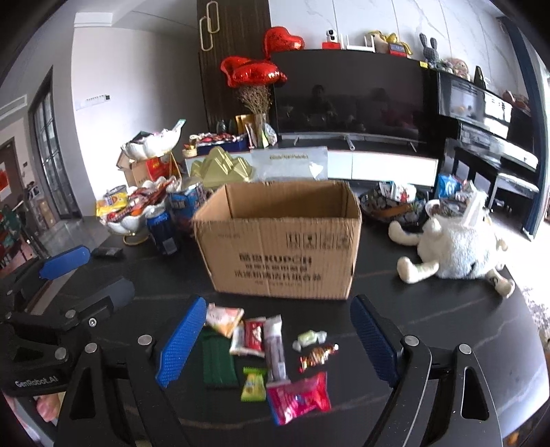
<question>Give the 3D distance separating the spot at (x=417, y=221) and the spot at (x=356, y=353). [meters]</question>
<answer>0.390 m</answer>
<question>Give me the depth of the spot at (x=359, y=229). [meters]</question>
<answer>0.253 m</answer>
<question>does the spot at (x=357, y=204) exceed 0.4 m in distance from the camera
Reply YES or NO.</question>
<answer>NO</answer>
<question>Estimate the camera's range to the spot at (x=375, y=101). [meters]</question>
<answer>1.258 m</answer>
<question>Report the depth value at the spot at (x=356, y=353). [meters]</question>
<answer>0.253 m</answer>
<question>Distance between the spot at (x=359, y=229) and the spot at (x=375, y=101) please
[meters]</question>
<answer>1.570 m</answer>
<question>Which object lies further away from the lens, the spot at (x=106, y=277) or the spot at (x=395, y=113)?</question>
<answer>the spot at (x=395, y=113)</answer>
